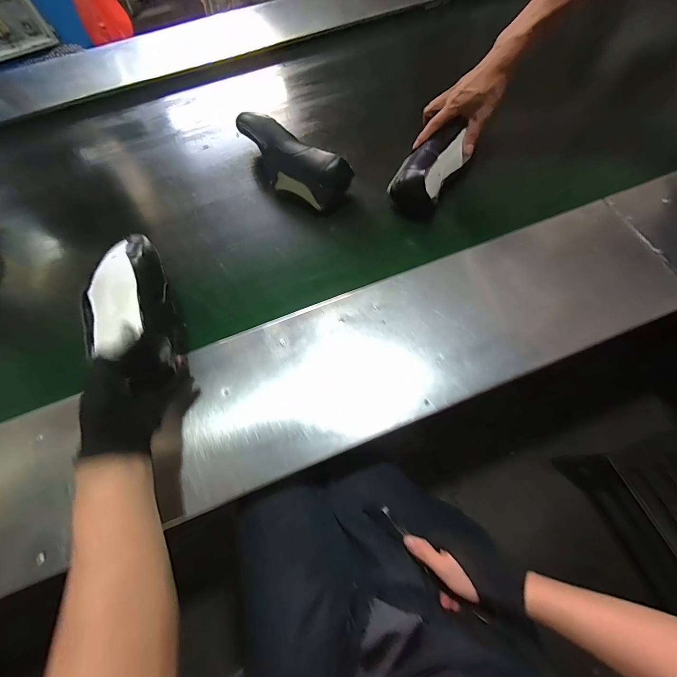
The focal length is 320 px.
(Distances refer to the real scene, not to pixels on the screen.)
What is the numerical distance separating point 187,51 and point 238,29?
0.671 ft

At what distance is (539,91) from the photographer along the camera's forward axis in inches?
61.18

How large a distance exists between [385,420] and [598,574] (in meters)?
1.11

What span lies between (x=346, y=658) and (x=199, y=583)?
0.20 metres

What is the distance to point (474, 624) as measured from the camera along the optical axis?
1.302ft

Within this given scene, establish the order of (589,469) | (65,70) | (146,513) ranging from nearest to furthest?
(146,513) < (65,70) < (589,469)

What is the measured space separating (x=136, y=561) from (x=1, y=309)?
32.61 inches

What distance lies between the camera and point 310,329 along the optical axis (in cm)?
50.2

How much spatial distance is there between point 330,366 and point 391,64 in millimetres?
1499

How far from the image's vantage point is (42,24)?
153.6 centimetres

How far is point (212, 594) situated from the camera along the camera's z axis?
0.37 meters

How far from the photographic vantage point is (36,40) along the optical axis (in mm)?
1575

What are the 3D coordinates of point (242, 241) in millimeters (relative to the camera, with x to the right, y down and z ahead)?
(-187, -188, 624)

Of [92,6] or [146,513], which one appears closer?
[146,513]

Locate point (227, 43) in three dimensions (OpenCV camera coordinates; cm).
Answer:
(-37.6, -99.8, 108.9)

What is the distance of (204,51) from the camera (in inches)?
41.62

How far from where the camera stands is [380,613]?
0.41 meters

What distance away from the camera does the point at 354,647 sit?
0.39 meters

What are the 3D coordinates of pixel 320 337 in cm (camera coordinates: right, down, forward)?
(-2.8, -0.1, 49.8)

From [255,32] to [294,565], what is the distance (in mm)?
1550

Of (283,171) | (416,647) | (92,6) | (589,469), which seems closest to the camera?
(416,647)

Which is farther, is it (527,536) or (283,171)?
(527,536)

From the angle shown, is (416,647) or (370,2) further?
(370,2)
